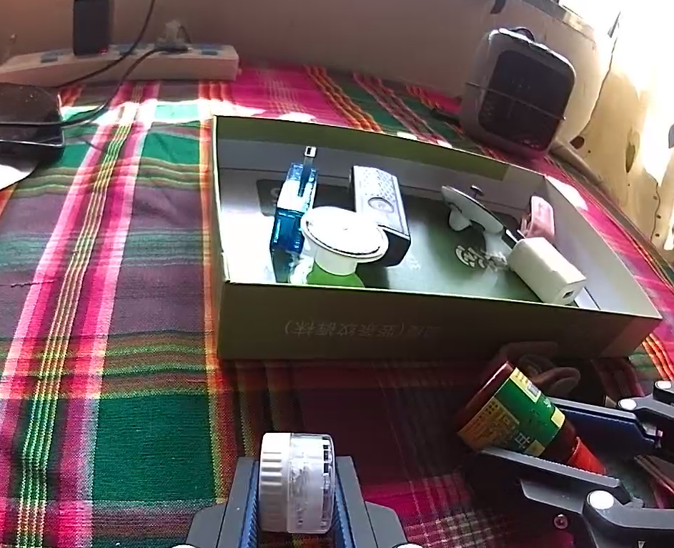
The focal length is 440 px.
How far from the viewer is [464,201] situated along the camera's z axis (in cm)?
24.7

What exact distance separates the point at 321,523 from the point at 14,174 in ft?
0.79

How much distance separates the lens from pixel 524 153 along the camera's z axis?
1.509 feet

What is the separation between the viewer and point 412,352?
0.550ft

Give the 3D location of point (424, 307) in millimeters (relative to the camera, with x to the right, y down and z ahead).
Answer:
(30, 11, 151)

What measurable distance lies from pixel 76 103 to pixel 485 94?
0.39 metres

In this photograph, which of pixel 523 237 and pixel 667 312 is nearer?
pixel 523 237

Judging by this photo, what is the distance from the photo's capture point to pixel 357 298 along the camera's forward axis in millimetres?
141

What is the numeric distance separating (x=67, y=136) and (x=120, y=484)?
256 millimetres

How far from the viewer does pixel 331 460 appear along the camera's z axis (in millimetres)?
104

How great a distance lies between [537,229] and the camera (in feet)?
0.86

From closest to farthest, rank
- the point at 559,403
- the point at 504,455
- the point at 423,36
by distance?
the point at 504,455 → the point at 559,403 → the point at 423,36

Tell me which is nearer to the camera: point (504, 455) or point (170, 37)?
point (504, 455)

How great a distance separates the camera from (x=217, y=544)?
0.240 ft

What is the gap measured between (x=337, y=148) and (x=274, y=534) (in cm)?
21.6

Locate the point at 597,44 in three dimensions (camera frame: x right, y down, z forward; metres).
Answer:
(0.436, -0.402, 0.569)

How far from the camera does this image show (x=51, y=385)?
122 millimetres

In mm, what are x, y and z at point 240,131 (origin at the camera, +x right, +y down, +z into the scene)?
(-53, -83, 241)

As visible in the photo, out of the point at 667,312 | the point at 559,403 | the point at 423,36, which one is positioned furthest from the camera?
the point at 423,36

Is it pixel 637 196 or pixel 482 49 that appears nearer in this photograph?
pixel 482 49

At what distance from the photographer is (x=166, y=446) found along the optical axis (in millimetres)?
119

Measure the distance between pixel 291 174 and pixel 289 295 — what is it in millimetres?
102

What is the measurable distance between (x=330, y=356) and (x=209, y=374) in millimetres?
44
